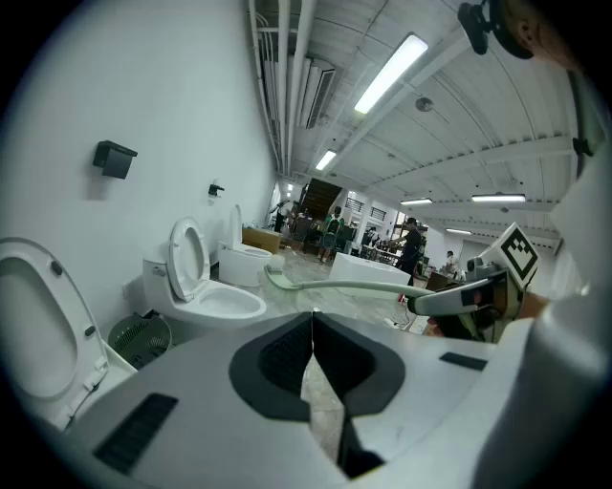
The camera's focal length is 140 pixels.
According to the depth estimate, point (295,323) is 9 centimeters from the camera.
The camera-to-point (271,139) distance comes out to 277 centimeters.
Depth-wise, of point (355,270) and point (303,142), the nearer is point (355,270).
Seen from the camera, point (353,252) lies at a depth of 498 centimeters.
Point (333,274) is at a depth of 291 centimeters.
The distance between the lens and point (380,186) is 442 centimeters.
